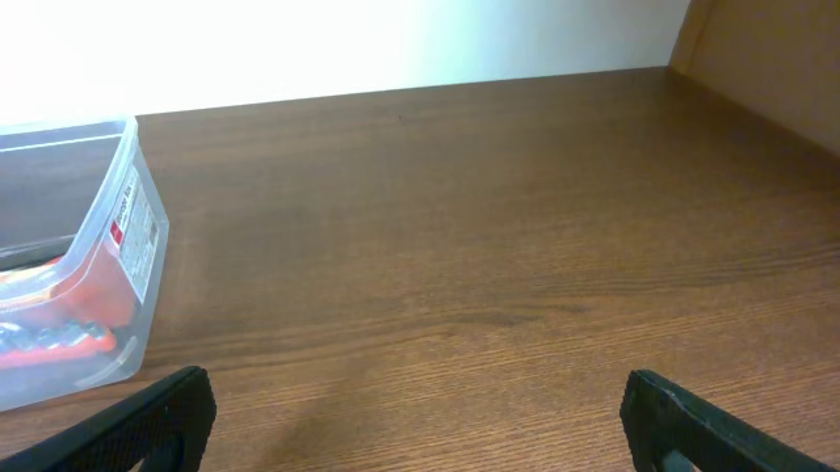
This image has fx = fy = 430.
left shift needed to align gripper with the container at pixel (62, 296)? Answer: yep
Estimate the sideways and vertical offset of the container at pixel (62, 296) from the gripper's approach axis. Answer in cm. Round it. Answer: left by 18 cm / down by 4 cm
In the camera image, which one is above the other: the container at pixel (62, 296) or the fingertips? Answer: the container at pixel (62, 296)
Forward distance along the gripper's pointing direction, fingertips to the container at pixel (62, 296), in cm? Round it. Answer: 11 cm
